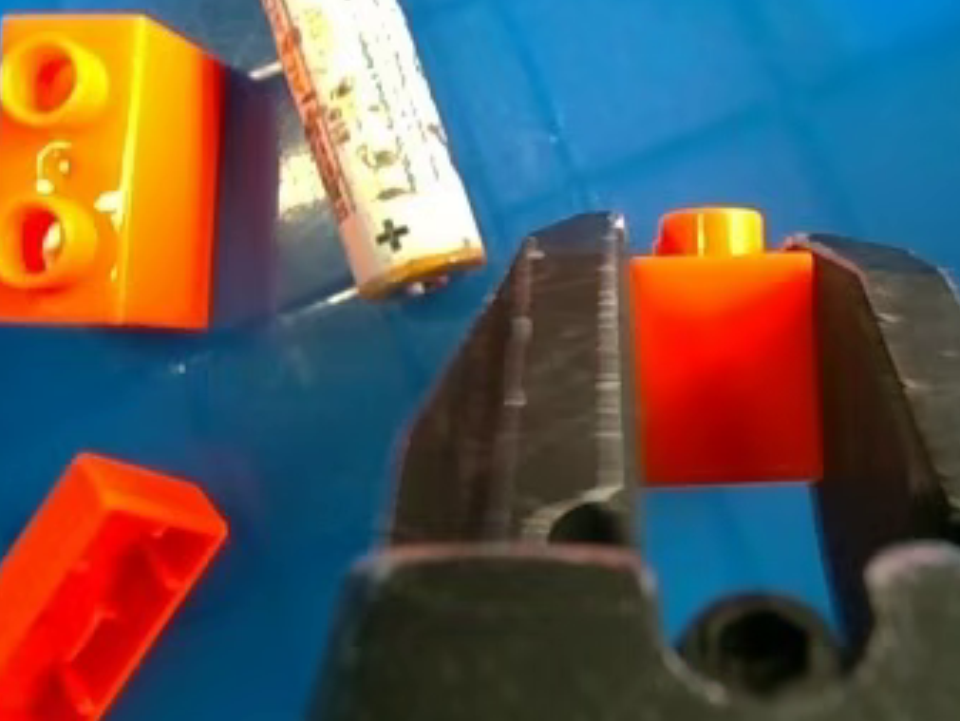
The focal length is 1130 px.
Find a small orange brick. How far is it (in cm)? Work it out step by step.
Position in the image: (722, 369)
Endpoints: (717, 208), (731, 484)
Apparent size = √((731 − 717)² + (484 − 208)²) = 276 px
Real size ≈ 2.5 cm
Distance from the camera = focal length × real size / apparent size = 1130 × 2.5 / 276 = 10.2 cm
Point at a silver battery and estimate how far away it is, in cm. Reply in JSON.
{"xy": [360, 72], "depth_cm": 11.4}
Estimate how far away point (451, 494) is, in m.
0.066
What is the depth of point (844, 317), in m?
0.089
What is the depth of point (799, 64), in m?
0.124
